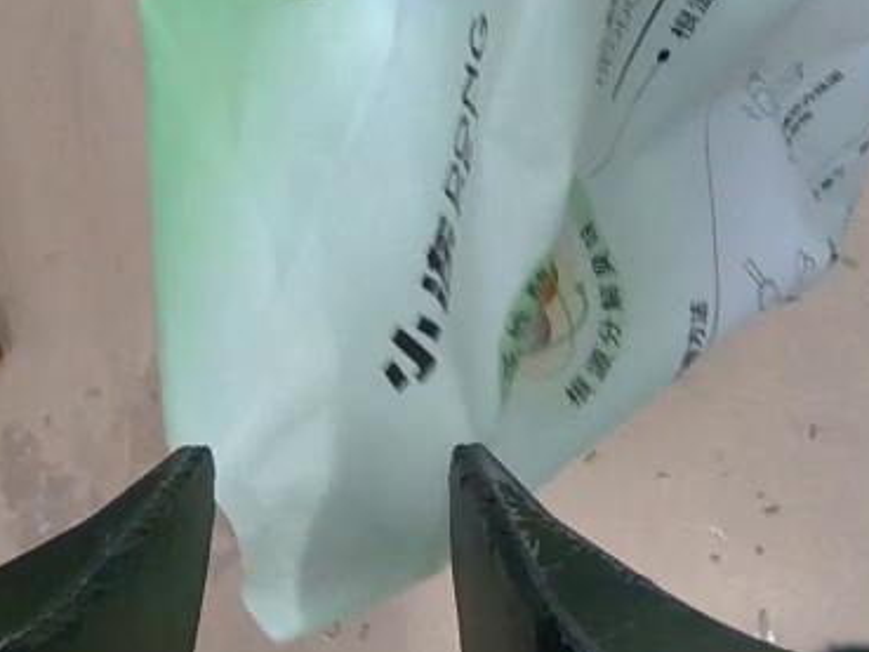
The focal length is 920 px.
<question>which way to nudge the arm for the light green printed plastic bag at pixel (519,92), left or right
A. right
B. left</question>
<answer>A.</answer>
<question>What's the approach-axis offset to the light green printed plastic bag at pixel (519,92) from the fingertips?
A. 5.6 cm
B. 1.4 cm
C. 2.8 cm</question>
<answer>C.</answer>
